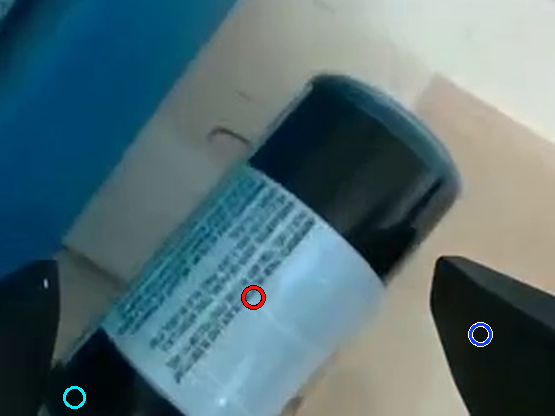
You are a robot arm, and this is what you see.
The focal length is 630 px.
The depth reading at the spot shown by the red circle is 3.8 inches.
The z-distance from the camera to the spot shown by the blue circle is 3.8 inches.
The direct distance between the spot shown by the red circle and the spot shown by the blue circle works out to 1.3 inches.
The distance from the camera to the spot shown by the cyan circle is 3.7 inches.
